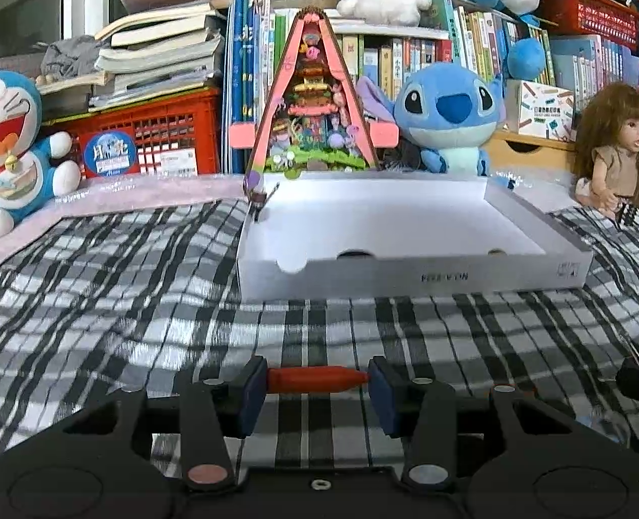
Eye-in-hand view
**Let me know the depth of the surface at (497,166).**
That's 56 centimetres.

**Ranking the blue alien plush at (449,114) and the red crate at (157,141) by distance from the camera, which comes out farther?**
The red crate is the more distant one.

**Give me the depth of the bookshelf at (424,53).**
Looks like 52 centimetres.

**I'd like the distance from the camera to the triangular toy house at (314,108).**
45 centimetres from the camera.

